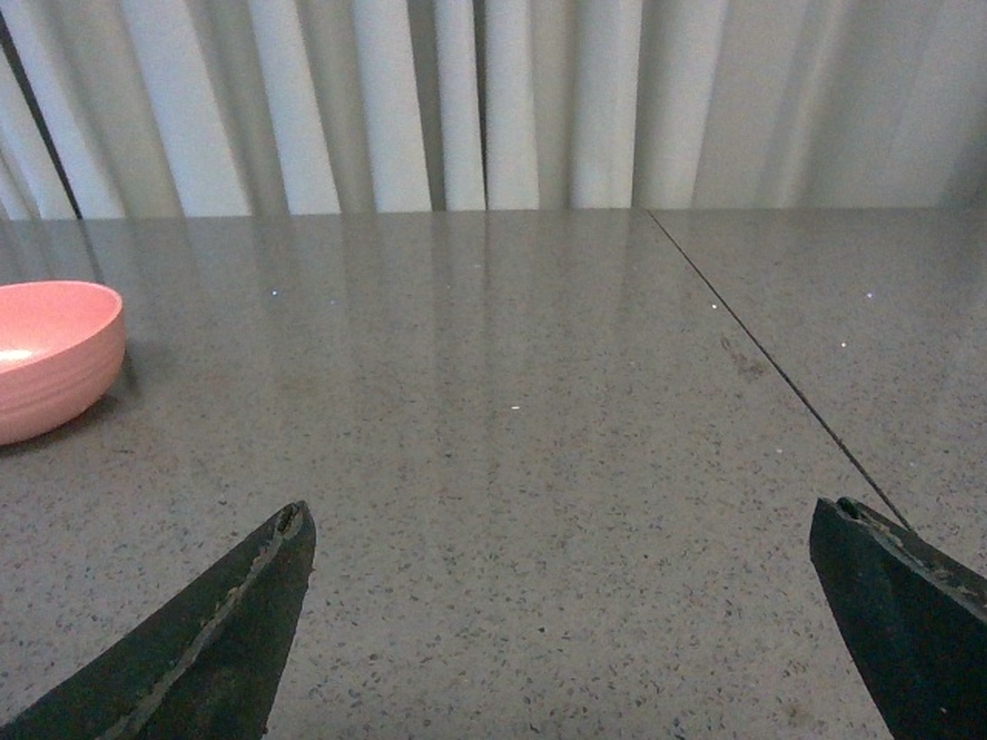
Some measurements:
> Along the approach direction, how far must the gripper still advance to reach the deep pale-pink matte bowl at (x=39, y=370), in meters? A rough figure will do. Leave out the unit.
0.18
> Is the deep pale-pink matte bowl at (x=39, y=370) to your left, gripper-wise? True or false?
True
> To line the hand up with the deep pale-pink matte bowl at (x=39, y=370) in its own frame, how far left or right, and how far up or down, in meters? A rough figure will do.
left 0.23 / down 0.08
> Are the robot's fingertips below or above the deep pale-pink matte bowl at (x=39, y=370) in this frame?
Below
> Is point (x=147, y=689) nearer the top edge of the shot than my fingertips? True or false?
False
